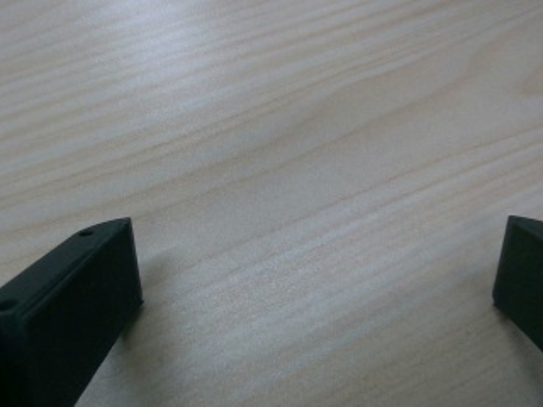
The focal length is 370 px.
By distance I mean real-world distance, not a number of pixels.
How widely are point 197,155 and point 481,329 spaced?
3.77 inches

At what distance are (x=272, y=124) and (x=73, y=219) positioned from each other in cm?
6.8

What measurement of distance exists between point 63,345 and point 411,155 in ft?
0.34

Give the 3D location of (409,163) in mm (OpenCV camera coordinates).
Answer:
(44, -13, 116)

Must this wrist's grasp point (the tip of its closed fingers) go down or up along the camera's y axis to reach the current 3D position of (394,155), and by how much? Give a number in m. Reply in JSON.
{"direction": "up", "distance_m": 0.023}

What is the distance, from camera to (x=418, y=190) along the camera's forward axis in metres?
0.11

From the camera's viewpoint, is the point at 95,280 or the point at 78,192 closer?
the point at 95,280

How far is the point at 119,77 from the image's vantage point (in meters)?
0.14

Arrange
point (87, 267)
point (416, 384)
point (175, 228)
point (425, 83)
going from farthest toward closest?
point (425, 83)
point (175, 228)
point (416, 384)
point (87, 267)

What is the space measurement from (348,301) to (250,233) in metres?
0.03

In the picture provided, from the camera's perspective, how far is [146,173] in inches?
4.61

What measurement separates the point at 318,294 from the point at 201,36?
108 mm

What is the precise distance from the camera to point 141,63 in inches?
5.44

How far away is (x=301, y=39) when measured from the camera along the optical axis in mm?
142

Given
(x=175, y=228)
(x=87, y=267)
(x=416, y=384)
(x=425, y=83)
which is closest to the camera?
(x=87, y=267)

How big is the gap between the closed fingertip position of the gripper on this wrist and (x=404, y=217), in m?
0.03

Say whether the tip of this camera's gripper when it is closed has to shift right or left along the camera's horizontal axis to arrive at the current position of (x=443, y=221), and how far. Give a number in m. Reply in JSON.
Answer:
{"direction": "right", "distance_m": 0.037}

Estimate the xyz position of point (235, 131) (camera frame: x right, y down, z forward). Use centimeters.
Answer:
(-1.2, -2.4, 12.3)

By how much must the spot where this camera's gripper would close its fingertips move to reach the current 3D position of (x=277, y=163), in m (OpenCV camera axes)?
(-0.012, -0.020, 0.004)

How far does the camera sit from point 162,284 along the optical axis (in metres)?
0.10

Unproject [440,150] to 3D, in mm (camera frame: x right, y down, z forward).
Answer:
(55, -17, 118)

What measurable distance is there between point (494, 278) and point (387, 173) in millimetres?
42

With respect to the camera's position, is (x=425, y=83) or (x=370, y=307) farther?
(x=425, y=83)

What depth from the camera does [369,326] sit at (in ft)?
0.31

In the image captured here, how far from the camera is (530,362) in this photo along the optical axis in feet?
0.29

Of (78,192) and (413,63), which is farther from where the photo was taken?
(413,63)

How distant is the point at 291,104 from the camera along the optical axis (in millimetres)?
128
